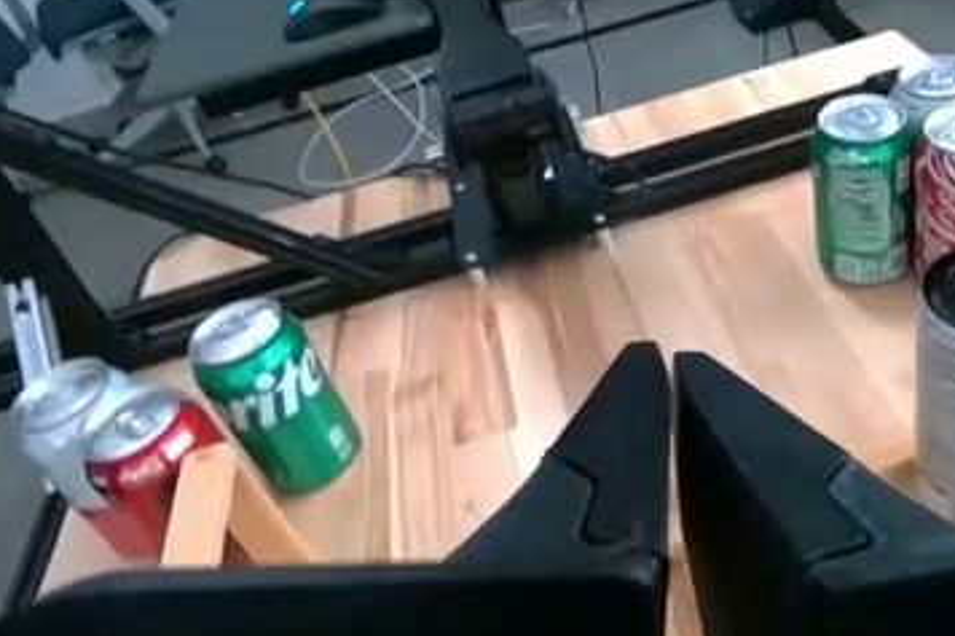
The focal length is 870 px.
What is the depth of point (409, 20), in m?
1.017
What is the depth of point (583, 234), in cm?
71.8
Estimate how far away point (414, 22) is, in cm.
101.4
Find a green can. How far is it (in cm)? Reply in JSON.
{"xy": [256, 363], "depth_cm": 49.0}
